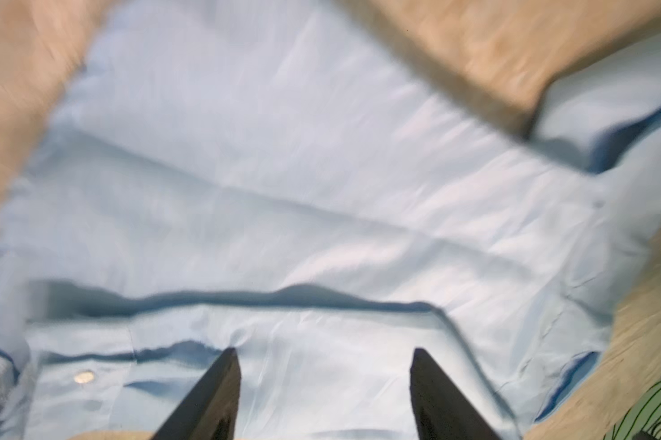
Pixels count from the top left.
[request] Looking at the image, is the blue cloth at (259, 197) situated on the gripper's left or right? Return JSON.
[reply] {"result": "left"}
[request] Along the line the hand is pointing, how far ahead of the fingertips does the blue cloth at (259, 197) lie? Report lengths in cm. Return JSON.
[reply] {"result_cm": 13.1}
